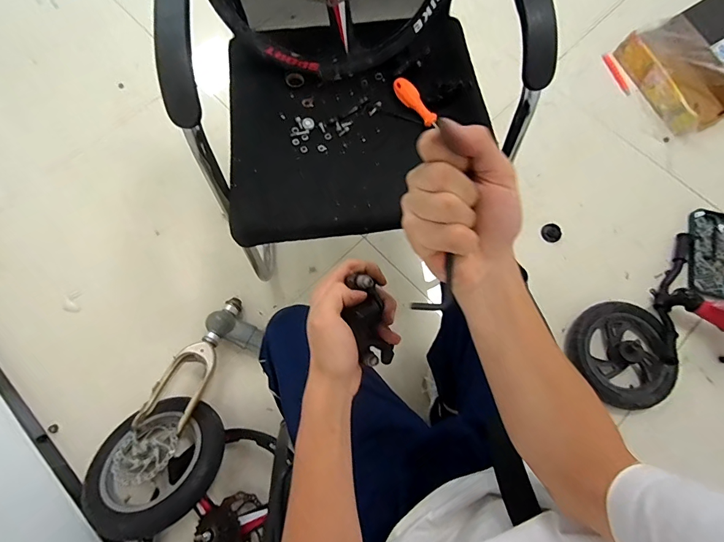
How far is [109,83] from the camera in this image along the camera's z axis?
1315 mm

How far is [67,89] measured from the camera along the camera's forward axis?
4.297ft

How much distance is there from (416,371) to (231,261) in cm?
58.7

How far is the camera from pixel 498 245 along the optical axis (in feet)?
0.94

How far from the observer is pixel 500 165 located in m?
0.26

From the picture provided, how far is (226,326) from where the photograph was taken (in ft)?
3.33

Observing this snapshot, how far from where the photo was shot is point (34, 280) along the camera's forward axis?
1.07 m

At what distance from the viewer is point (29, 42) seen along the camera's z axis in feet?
4.45

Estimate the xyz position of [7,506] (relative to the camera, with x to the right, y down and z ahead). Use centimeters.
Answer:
(-63.1, 41.9, 71.8)

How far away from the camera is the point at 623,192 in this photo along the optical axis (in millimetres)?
1167

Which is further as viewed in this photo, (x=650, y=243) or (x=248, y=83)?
(x=650, y=243)

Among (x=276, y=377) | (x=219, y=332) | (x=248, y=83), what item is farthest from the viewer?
(x=219, y=332)

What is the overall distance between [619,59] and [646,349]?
0.94m

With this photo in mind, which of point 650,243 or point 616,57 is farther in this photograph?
point 616,57

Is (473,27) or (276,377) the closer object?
(276,377)

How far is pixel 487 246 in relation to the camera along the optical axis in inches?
11.18

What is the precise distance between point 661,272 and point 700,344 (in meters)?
0.20

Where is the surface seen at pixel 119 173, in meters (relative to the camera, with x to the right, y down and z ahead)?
(-0.729, -0.292, 1.211)

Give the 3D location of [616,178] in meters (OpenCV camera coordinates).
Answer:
(0.744, -0.270, 1.179)

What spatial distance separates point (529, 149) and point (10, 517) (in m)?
1.43

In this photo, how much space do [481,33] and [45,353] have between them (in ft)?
5.36

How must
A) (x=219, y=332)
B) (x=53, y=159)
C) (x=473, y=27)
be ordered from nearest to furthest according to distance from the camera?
(x=219, y=332), (x=53, y=159), (x=473, y=27)

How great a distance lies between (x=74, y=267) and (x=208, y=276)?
1.182 feet
